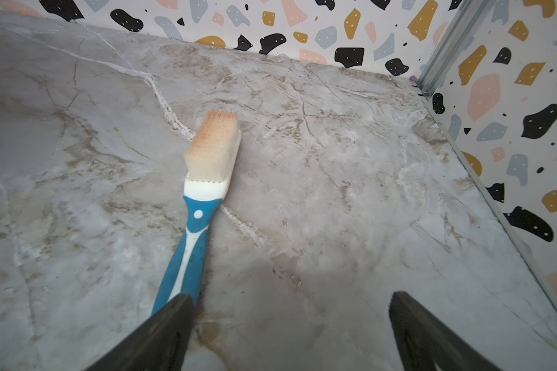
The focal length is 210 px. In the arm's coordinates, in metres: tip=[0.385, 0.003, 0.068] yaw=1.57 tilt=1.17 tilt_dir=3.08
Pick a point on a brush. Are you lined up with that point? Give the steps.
Brush: pixel (211, 153)
Going straight down, the gripper lands at: (281, 324)
Error right in the image ~ -0.063 m
Error up in the image ~ 0.099 m
Image right, in the arm's axes = (cos(yaw), sin(yaw)) = (cos(1.57), sin(1.57)) = (0.001, 1.000)
Image up, in the arm's axes = (-sin(yaw), cos(yaw)) = (-1.000, 0.001)
Move = error right * image right + error up * image up = -0.063 * (0.001, 1.000) + 0.099 * (-1.000, 0.001) = (-0.099, -0.063) m
Target = tip + move = (0.385, 0.003) + (-0.099, -0.063) = (0.286, -0.060) m
Length of the move = sqrt((-0.099)**2 + (-0.063)**2) = 0.117 m
Lined up (within 0.02 m)? 0.117 >= 0.02, so no
